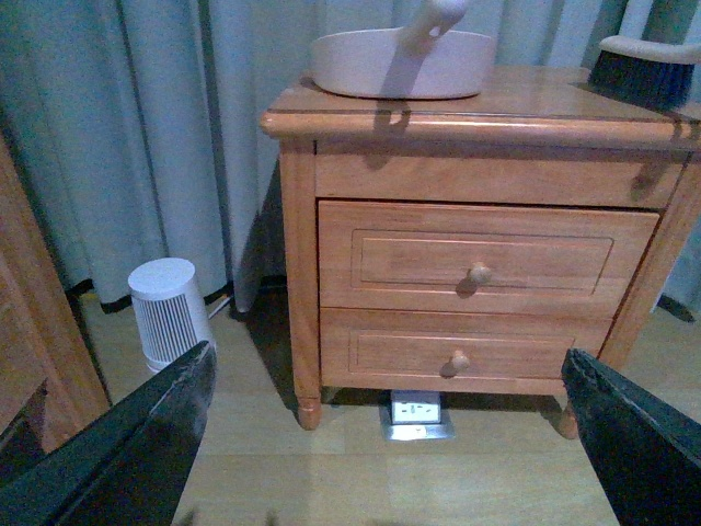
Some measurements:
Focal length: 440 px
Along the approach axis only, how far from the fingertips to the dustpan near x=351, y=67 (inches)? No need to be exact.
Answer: 17 inches.
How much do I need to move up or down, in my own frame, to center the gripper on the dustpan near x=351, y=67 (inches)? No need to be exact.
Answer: 1 inch up.
